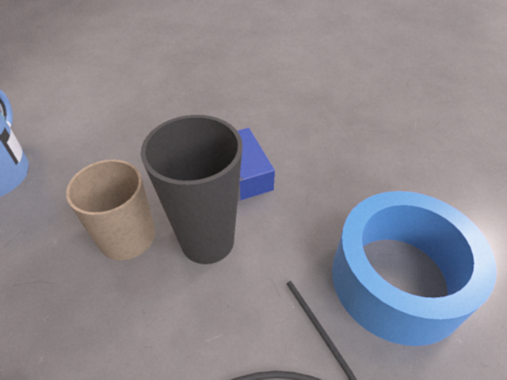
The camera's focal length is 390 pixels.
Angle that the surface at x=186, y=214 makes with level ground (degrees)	85 degrees
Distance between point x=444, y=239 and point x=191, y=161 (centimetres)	20.4 centimetres
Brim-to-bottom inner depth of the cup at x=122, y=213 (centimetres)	6.0 centimetres
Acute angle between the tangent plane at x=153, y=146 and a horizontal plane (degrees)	85 degrees
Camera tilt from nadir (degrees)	41 degrees
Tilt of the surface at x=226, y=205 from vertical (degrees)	5 degrees
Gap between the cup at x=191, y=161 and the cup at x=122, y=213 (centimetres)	1.5 centimetres
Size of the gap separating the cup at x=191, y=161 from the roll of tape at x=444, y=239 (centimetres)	8.0 centimetres
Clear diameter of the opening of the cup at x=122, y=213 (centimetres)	5.0 centimetres
